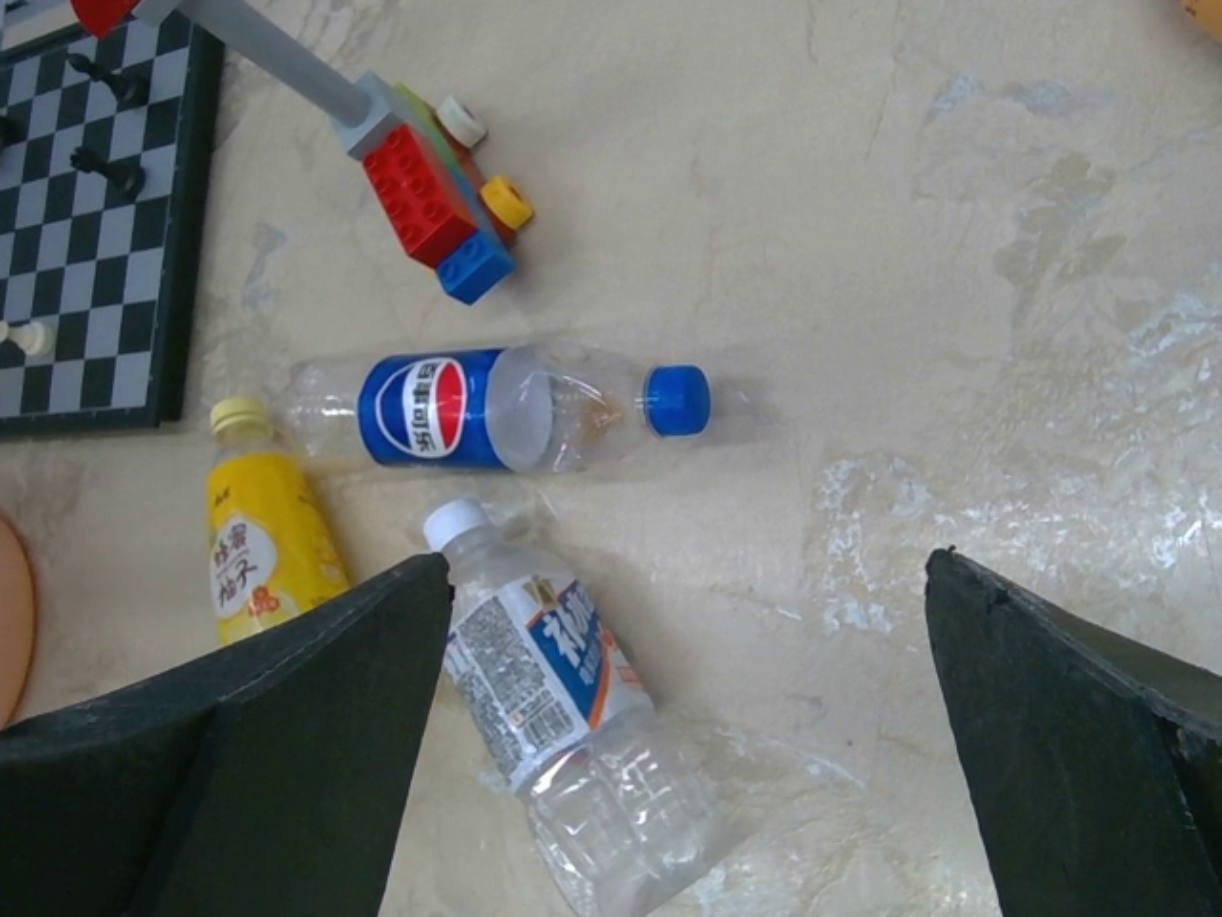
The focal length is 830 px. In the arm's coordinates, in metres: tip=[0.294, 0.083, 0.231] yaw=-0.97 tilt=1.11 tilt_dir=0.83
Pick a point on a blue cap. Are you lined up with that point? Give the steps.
Blue cap: pixel (676, 383)
Going straight down, the gripper lands at: (906, 651)
Gap right in the image ≈ -0.078 m
Gap up in the image ≈ 0.109 m
Image right, in the arm's axes = (cos(yaw), sin(yaw)) = (cos(-0.97), sin(-0.97)) = (0.565, -0.825)
Image up, in the arm's axes = (-sin(yaw), cos(yaw)) = (0.825, 0.565)
Move = gap right · image right + gap up · image up = -0.078 · (0.565, -0.825) + 0.109 · (0.825, 0.565) = (0.046, 0.126) m
Goal = tip + move = (0.294, 0.083) + (0.046, 0.126) = (0.340, 0.209) m
Distance to move = √(0.046² + 0.126²) = 0.134 m
Lined up (within 0.02 m)? 0.134 ≥ 0.02, so no
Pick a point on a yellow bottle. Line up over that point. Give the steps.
Yellow bottle: pixel (277, 572)
Going straight down, the gripper lands at: (906, 651)
Gap right in the image ≈ -0.297 m
Gap up in the image ≈ 0.041 m
Image right, in the arm's axes = (cos(yaw), sin(yaw)) = (cos(-0.97), sin(-0.97)) = (0.565, -0.825)
Image up, in the arm's axes = (-sin(yaw), cos(yaw)) = (0.825, 0.565)
Move = gap right · image right + gap up · image up = -0.297 · (0.565, -0.825) + 0.041 · (0.825, 0.565) = (-0.134, 0.268) m
Goal = tip + move = (0.294, 0.083) + (-0.134, 0.268) = (0.160, 0.351) m
Distance to move = √((-0.134)² + 0.268²) = 0.300 m
Lined up already (within 0.02 m)? 0.300 ≥ 0.02, so no
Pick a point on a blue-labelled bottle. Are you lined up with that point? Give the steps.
Blue-labelled bottle: pixel (535, 409)
Going straight down, the gripper lands at: (906, 651)
Gap right in the image ≈ -0.139 m
Gap up in the image ≈ 0.103 m
Image right, in the arm's axes = (cos(yaw), sin(yaw)) = (cos(-0.97), sin(-0.97)) = (0.565, -0.825)
Image up, in the arm's axes = (-sin(yaw), cos(yaw)) = (0.825, 0.565)
Move = gap right · image right + gap up · image up = -0.139 · (0.565, -0.825) + 0.103 · (0.825, 0.565) = (0.006, 0.173) m
Goal = tip + move = (0.294, 0.083) + (0.006, 0.173) = (0.300, 0.256) m
Distance to move = √(0.006² + 0.173²) = 0.173 m
Lined up (within 0.02 m)? 0.173 ≥ 0.02, so no
